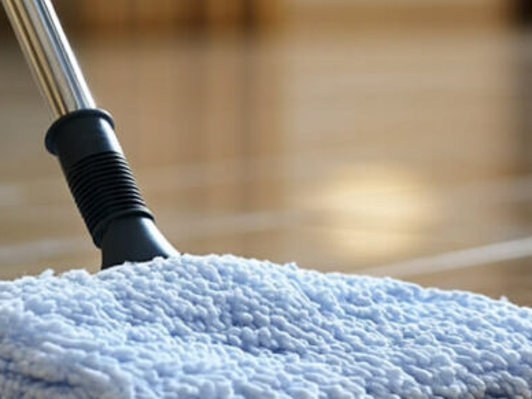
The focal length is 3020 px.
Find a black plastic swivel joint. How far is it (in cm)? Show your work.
Position in the image: (106, 189)
Opposite edges: (67, 114), (141, 262)
Size in the image = sqrt((141 - 67)^2 + (262 - 114)^2) = 165 px
Physical size: about 7.3 cm
Depth = focal length * physical size / size in the image = 3020 * 7.3 / 165 = 133.6 cm
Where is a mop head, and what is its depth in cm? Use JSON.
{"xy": [194, 354], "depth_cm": 118.7}
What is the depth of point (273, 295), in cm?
125.4
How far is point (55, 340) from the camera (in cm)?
117.8
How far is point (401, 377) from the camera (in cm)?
119.6
